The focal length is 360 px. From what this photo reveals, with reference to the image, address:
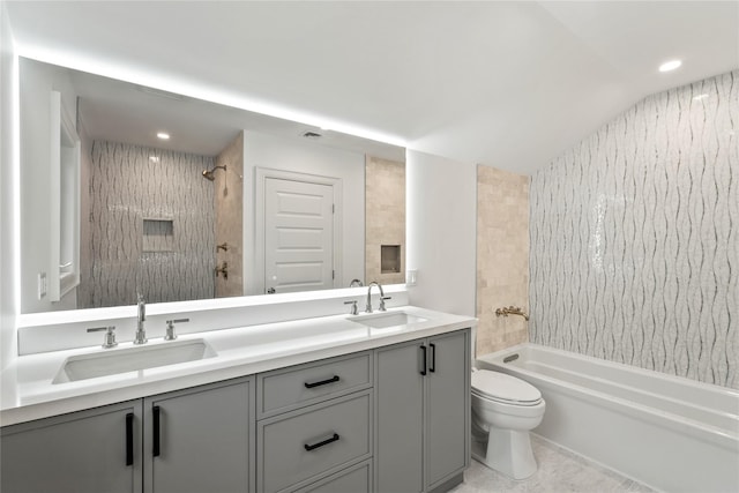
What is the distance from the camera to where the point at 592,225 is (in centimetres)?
288

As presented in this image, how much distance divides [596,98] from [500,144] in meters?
0.69

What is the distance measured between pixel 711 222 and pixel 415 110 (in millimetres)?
2079

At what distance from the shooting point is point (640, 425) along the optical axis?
6.86ft

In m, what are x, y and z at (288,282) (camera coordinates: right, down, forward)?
(-0.48, 0.21, 2.12)

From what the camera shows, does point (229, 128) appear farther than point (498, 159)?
No

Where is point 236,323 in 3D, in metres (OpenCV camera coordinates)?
(-0.68, 0.39, 1.82)

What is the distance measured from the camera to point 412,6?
1.52 meters

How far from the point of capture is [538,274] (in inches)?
127

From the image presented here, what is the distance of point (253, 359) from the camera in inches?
50.4

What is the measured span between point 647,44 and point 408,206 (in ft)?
5.35

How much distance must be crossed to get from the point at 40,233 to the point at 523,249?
129 inches

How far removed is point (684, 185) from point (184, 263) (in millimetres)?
3192

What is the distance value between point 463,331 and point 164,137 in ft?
6.07

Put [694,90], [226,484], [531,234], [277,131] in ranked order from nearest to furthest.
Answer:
[226,484] → [277,131] → [694,90] → [531,234]

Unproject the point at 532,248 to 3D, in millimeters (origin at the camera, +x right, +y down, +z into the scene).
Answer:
(1498, 21, 3262)

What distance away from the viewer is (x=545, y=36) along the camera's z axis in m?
1.87

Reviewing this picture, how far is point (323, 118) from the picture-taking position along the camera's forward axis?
7.02 ft

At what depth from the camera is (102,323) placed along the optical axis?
150cm

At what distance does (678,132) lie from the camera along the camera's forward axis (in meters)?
2.46

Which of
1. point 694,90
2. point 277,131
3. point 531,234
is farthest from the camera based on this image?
point 531,234

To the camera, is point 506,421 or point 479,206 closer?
point 506,421

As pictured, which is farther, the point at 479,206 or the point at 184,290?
the point at 479,206
